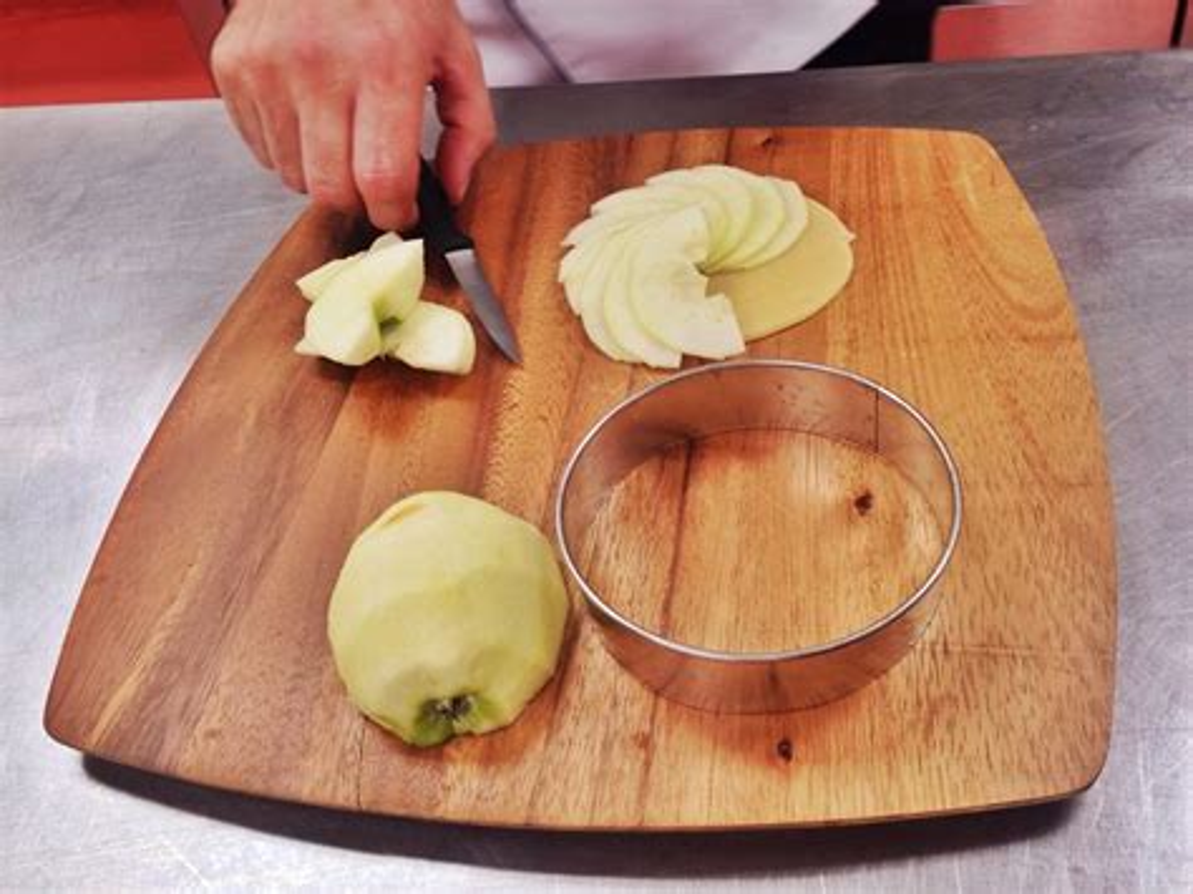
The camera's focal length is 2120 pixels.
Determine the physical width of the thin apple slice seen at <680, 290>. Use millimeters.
27 mm
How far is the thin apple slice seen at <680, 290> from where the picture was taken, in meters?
0.745 m
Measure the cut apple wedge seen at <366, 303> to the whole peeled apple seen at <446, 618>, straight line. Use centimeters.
16.2 cm
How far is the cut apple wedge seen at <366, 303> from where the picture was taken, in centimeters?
74.3 cm
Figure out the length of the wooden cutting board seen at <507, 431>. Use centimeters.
33.4 cm
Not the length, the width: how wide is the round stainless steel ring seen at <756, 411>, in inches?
5.2 in
